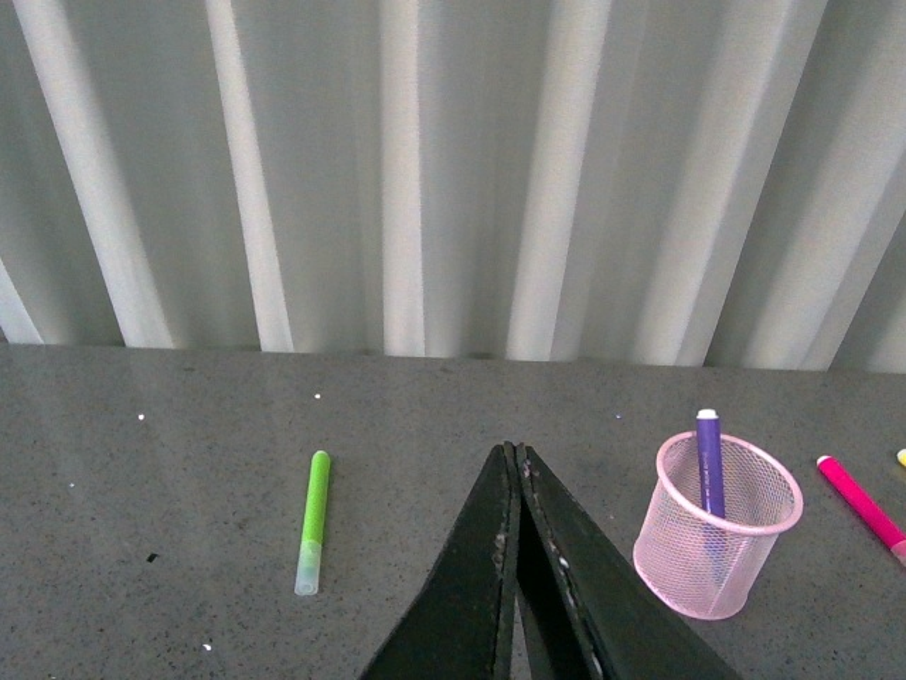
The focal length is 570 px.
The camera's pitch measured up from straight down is 61°.
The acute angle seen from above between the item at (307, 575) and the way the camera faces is 8°.
